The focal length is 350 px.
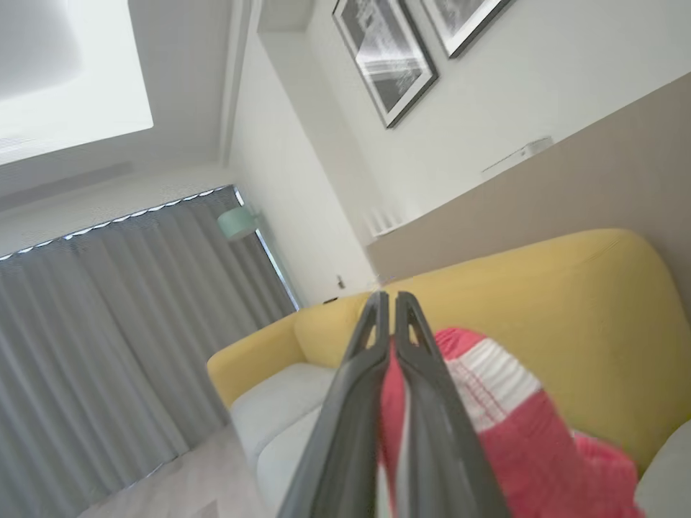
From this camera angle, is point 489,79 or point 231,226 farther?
point 231,226

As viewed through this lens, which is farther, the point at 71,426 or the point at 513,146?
the point at 71,426

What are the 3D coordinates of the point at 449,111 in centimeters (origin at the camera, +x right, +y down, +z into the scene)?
(41.8, -59.3, 139.7)

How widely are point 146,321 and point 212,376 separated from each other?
1030mm

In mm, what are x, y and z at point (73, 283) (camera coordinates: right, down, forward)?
(-2205, 200, 3076)

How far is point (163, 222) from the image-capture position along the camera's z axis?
3.434 m

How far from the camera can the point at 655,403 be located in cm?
58.5

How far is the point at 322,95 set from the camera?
2.008 m

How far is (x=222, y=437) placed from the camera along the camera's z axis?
2869mm

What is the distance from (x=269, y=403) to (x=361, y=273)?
845mm

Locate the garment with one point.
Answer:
(505, 431)

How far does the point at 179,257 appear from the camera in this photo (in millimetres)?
3397

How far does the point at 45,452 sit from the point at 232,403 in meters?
1.639

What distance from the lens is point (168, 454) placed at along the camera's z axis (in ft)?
9.804

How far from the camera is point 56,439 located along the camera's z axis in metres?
2.785

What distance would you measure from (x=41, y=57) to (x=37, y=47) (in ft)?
0.251

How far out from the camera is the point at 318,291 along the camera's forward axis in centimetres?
281.4

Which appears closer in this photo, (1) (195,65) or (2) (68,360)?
(1) (195,65)
